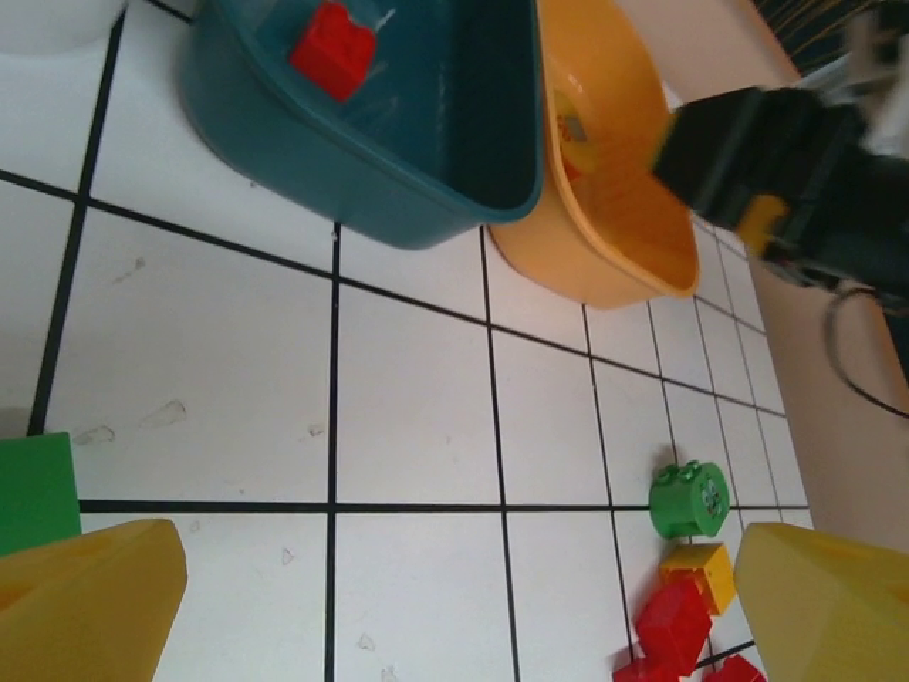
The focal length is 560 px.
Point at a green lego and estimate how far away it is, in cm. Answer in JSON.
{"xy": [689, 496], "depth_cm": 36.4}
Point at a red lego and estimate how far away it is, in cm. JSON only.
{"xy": [333, 53], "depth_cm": 26.1}
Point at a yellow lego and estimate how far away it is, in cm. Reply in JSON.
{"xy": [702, 561], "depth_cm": 35.4}
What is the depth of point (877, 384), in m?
0.629
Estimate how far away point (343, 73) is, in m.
0.267
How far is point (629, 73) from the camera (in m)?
0.455
